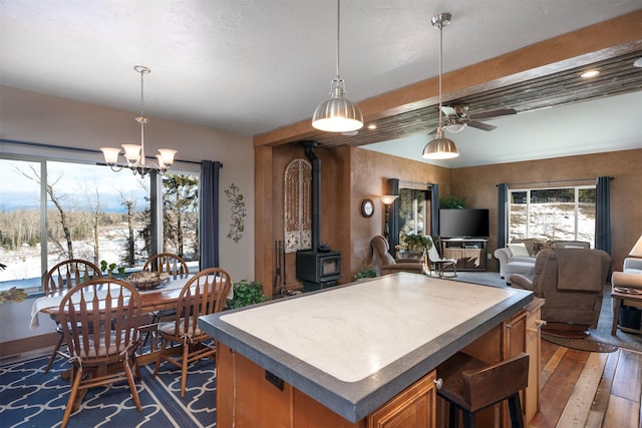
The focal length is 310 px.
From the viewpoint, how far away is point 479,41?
2389 mm

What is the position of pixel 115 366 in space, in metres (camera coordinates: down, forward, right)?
(1.36, 2.76, -1.83)

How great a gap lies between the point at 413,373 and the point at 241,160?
4.59 meters

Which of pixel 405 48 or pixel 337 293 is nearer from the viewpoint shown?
pixel 337 293

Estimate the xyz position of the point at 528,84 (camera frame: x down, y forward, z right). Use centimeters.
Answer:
(-132, 316, 211)

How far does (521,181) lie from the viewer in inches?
301

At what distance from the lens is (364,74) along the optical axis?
295 cm

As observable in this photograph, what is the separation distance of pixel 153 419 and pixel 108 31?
278 centimetres

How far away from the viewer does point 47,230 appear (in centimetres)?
348

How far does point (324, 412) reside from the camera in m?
1.03

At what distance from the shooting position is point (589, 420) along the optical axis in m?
2.18

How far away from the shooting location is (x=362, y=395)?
866 mm

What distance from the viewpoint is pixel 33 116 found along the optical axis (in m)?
3.34

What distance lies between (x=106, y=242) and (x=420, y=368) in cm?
416

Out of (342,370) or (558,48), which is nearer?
(342,370)

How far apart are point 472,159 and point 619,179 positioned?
284 cm

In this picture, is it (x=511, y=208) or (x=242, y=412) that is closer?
(x=242, y=412)

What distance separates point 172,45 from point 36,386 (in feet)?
9.99

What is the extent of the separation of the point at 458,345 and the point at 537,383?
4.70 ft

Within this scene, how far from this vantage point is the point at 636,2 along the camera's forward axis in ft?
6.40

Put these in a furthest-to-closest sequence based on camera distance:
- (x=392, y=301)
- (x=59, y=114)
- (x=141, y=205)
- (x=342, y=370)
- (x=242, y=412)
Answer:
(x=141, y=205)
(x=59, y=114)
(x=392, y=301)
(x=242, y=412)
(x=342, y=370)

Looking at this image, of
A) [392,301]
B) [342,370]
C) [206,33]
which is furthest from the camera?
[206,33]

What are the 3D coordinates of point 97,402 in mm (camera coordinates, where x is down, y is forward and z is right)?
(1453, 2389, -1720)
